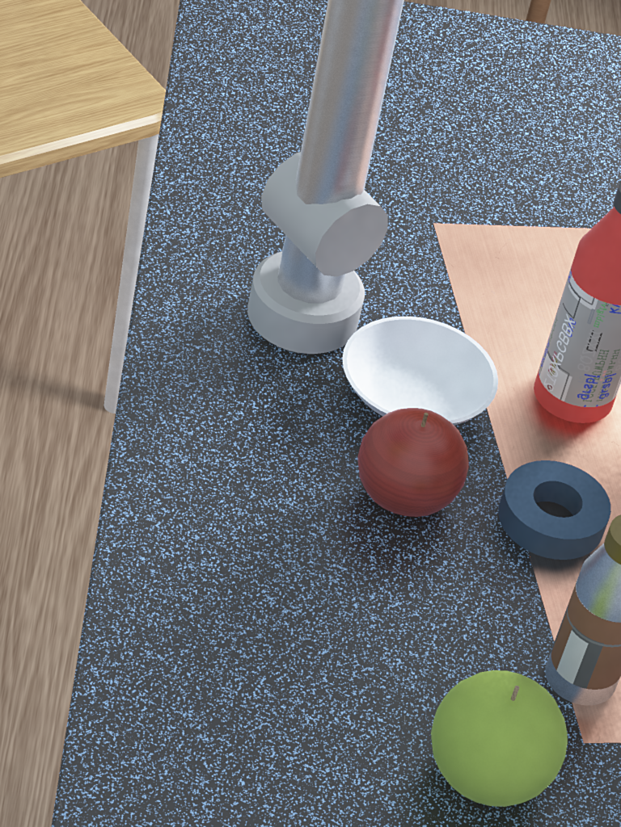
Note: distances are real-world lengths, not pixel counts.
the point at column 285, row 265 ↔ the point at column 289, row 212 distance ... 0.05 m.
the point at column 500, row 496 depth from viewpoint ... 1.39 m.
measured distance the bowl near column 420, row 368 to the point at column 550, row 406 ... 0.09 m.
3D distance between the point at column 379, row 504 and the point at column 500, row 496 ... 0.09 m.
